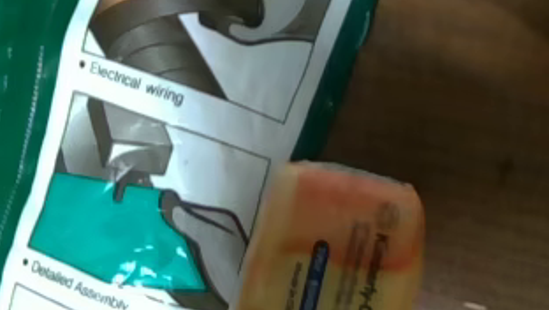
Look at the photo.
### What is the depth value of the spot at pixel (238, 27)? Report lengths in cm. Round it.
approximately 13 centimetres

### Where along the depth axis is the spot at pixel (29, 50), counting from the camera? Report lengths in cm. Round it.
approximately 14 centimetres

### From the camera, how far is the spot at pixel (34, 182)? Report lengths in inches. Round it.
approximately 5 inches

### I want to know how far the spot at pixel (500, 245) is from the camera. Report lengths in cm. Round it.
approximately 13 centimetres

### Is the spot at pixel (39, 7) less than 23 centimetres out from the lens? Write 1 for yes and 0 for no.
1

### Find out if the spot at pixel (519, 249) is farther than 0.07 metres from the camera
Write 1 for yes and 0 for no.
1

